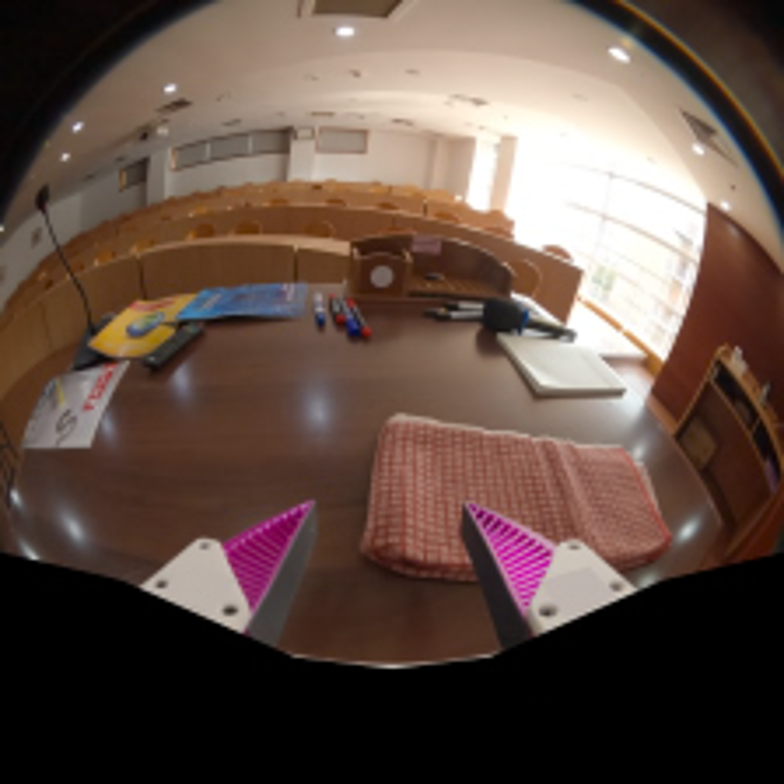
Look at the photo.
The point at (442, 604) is 0 mm above the table.
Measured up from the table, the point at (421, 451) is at 18 mm.
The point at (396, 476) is 22 mm above the table.
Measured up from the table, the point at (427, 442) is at 17 mm.
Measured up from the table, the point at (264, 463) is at 0 mm.
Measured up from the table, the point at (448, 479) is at 17 mm.
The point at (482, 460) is 17 mm above the table.
